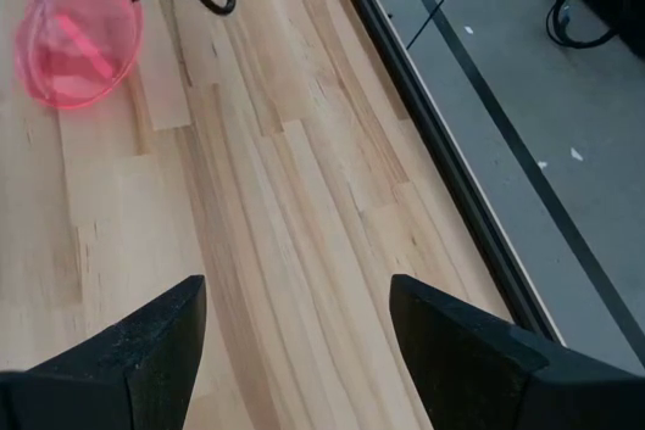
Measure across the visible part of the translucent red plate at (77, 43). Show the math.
Real size ~ 13.2 cm
Opposite edges: (15, 54), (137, 54)
Size in pixels = 137 - 15 = 122 px
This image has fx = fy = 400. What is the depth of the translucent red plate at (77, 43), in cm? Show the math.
Distance = focal length * real size / size in pixels = 400 * 13.2 / 122 = 43.3 cm
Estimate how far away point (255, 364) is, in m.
0.340
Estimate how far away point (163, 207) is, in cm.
38.7
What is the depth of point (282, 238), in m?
0.389
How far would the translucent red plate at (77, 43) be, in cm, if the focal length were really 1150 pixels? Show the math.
Distance = focal length * real size / size in pixels = 1150 * 13.2 / 122 = 124.4 cm
